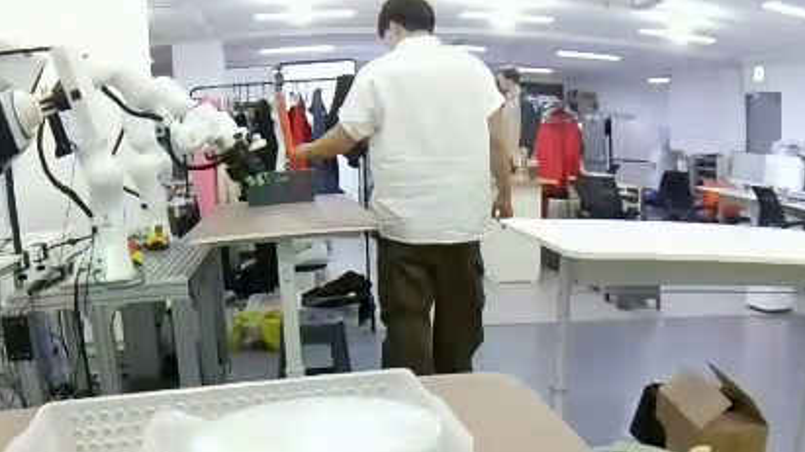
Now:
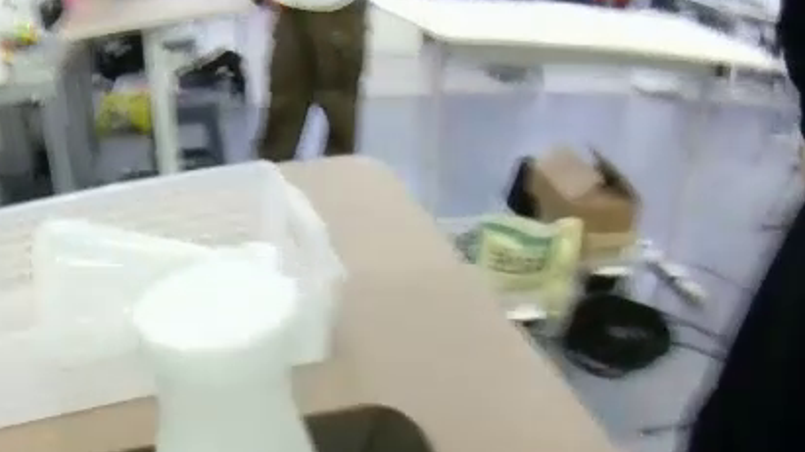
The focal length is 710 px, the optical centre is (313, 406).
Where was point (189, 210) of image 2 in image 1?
hidden
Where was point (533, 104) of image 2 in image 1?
[653, 331]
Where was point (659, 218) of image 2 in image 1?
[781, 442]
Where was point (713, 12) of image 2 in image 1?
out of view
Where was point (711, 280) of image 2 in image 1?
out of view
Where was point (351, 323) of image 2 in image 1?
out of view
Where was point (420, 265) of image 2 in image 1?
out of view
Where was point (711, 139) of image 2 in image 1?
out of view
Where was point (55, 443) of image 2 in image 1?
out of view
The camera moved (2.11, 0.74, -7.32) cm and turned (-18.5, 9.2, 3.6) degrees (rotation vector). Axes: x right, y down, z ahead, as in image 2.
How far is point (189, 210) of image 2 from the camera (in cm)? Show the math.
Match in image 1: hidden, so can't triangulate
Depth by eye ~ 57.4 cm
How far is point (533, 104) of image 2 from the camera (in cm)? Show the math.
Match in image 1: (653, 331)
Lens distortion: too large to triangulate
Depth by eye ~ 389.9 cm
